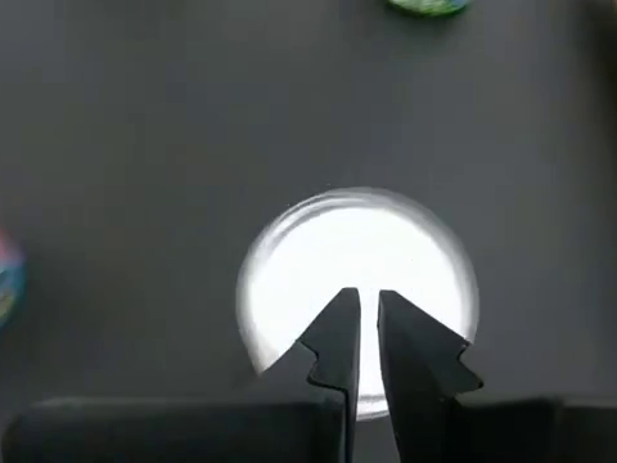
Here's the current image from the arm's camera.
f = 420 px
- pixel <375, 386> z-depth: 139 mm
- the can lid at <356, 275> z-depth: 156 mm
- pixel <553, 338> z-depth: 224 mm
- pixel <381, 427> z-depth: 200 mm
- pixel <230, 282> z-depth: 229 mm
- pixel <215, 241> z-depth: 239 mm
